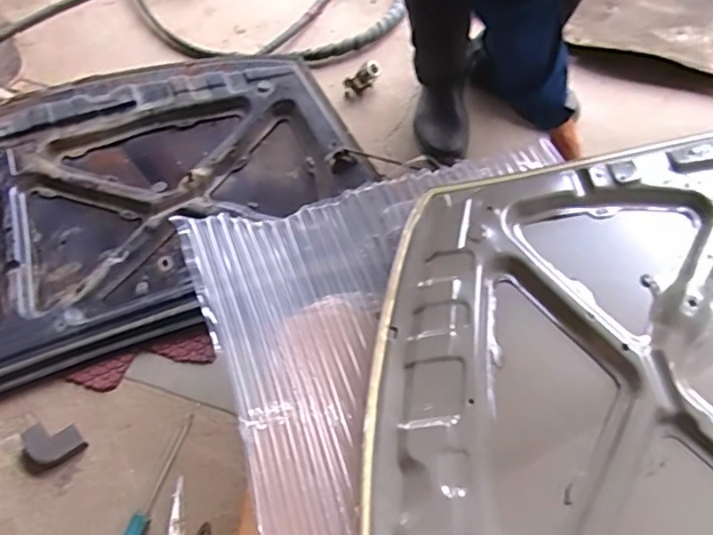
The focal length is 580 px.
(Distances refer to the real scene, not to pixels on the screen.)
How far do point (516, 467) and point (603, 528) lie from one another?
0.118 m

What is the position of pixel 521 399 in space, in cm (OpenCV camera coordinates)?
(21.7, 17.4, 76.7)

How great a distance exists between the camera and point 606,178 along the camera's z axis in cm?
89.0

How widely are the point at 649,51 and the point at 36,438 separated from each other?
1379mm

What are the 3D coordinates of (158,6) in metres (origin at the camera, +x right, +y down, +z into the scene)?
(-0.541, -0.714, 1.597)

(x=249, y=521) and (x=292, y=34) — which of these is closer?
(x=249, y=521)

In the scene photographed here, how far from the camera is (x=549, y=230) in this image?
86.7 centimetres

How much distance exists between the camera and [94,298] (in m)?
1.027

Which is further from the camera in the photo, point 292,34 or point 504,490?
point 292,34

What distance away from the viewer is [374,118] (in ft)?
4.260

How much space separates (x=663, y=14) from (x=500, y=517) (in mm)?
1190

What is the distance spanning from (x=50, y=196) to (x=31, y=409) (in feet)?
1.536

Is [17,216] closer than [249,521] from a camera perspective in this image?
No

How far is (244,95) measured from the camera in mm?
1200

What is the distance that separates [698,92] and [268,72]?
892 mm

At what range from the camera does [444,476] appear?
0.689 metres

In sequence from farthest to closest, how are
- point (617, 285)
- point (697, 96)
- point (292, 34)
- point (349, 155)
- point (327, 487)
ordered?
point (292, 34) > point (697, 96) > point (349, 155) > point (617, 285) > point (327, 487)

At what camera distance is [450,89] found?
1162mm

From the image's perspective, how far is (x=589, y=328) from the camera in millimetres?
795

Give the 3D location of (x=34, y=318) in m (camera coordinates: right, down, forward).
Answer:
(-0.557, 0.088, 1.009)

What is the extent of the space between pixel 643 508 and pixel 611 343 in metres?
0.205

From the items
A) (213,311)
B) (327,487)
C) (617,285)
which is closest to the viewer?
(327,487)

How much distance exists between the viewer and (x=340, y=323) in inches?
32.19
